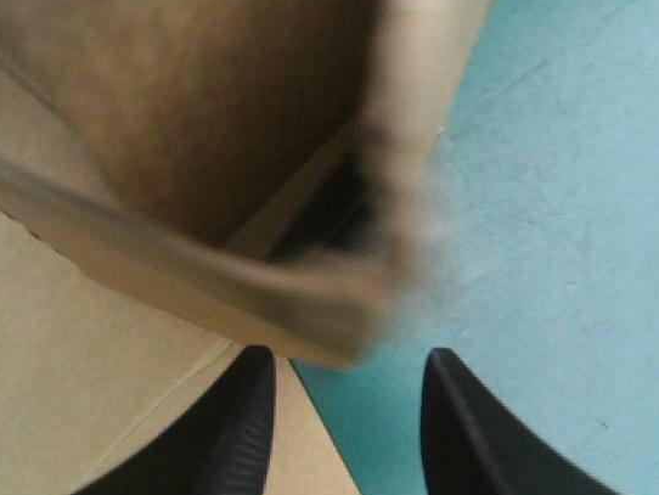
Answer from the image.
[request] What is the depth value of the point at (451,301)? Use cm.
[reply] The point at (451,301) sits about 22.0 centimetres away.
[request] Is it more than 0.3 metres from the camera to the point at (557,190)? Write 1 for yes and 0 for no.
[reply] 0
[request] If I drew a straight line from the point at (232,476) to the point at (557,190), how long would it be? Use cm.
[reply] Somewhere around 18.2 centimetres.
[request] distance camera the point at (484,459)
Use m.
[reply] Its depth is about 0.080 metres.
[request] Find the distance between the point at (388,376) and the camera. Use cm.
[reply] 21.6 centimetres.
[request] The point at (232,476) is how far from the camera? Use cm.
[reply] Close to 8.5 centimetres.
